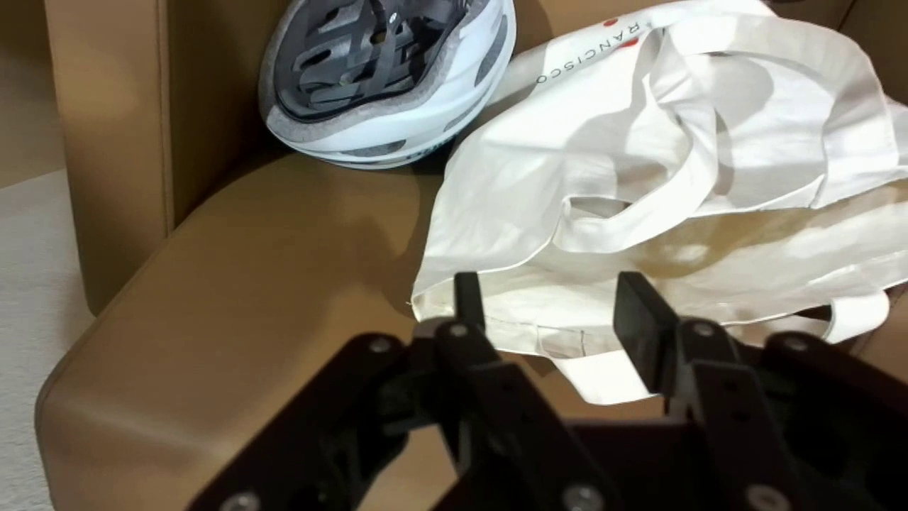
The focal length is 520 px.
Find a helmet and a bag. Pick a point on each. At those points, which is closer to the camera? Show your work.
Helmet: pixel (383, 68), depth ≈ 44.8 cm
Bag: pixel (685, 157), depth ≈ 29.7 cm
Comparison: 29.7 < 44.8
Closer to the camera: bag
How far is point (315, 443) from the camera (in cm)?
8.8
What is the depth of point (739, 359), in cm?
11.6
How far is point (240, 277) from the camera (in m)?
0.42
